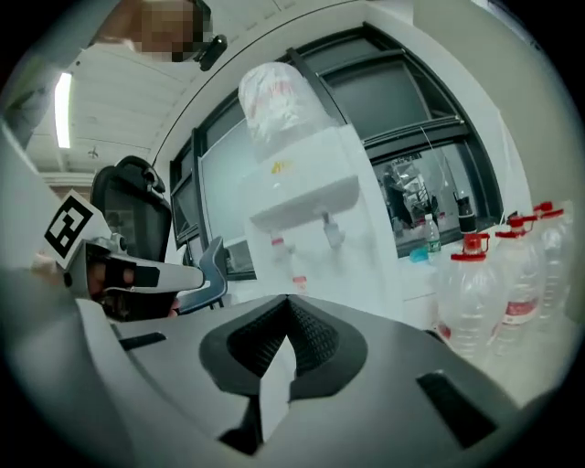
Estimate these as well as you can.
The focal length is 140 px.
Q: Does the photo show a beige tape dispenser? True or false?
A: False.
